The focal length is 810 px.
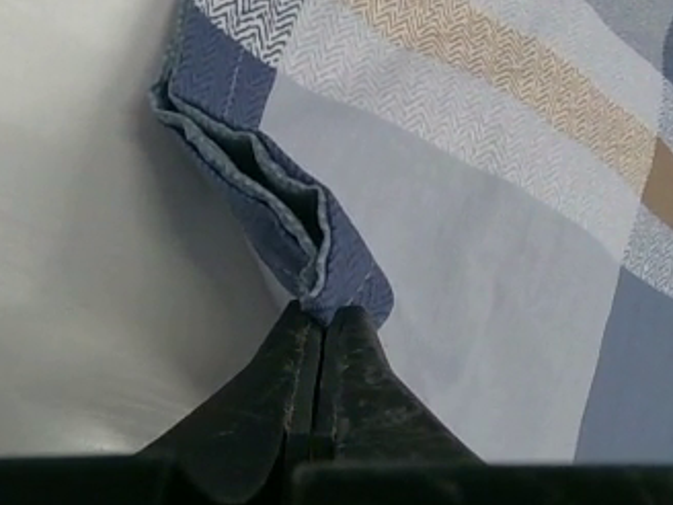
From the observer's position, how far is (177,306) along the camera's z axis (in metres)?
0.185

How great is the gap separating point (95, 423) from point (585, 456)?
0.160 metres

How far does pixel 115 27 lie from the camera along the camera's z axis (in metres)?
0.180

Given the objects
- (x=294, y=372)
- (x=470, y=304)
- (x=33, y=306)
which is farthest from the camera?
(x=470, y=304)

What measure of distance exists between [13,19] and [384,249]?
0.104 metres

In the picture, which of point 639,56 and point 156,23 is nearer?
point 156,23

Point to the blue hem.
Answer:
[286, 191]

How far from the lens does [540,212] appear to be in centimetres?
25.1

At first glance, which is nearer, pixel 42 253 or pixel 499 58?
pixel 42 253

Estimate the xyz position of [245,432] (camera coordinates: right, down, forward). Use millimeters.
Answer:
(-10, 19, 88)

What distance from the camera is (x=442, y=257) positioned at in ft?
0.740

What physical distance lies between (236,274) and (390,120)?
6.1 cm

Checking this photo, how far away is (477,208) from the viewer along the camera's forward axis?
0.235 meters

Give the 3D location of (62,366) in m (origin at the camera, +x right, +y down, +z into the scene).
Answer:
(-0.057, 0.024, 0.169)

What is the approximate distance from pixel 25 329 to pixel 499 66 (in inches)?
6.16

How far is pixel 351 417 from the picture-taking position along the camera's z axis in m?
0.092

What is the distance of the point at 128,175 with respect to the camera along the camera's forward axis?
18.0 centimetres

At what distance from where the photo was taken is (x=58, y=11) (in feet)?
0.566
